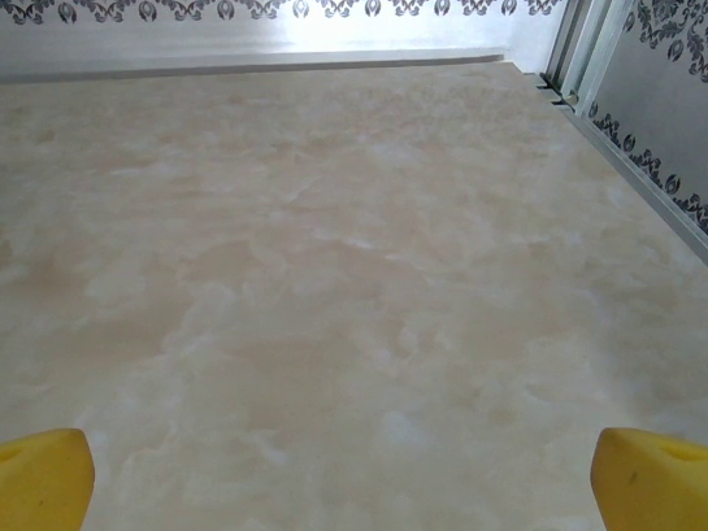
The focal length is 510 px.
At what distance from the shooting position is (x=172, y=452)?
18.7 cm

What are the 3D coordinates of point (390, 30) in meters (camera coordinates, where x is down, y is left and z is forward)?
(-0.201, -0.031, 0.434)

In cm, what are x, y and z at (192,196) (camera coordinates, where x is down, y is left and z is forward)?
(-4.0, 9.3, 29.4)

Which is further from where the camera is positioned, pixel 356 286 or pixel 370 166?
pixel 370 166

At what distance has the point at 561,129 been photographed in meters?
0.37

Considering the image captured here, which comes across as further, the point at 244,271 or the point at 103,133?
the point at 103,133

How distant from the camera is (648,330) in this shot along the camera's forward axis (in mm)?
241

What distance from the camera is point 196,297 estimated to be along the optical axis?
0.788 feet

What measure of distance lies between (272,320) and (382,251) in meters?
0.07

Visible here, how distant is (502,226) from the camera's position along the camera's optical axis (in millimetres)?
290

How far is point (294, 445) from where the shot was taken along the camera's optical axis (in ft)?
0.63

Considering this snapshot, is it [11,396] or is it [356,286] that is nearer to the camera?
[11,396]

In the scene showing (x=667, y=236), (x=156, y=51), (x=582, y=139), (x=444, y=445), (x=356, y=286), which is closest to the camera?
(x=444, y=445)

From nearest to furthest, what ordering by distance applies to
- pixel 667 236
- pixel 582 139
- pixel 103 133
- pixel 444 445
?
1. pixel 444 445
2. pixel 667 236
3. pixel 103 133
4. pixel 582 139

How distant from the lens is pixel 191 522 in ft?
0.56

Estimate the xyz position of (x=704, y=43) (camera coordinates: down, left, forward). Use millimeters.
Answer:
(-153, -241, 352)

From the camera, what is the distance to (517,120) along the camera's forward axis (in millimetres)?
380

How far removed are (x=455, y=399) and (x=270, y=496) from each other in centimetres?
8.1

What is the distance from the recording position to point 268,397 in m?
0.20

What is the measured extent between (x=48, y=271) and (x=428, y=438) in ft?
0.64

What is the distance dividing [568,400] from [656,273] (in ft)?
0.34

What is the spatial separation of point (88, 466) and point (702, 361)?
0.25 m

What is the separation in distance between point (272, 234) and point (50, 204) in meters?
0.13
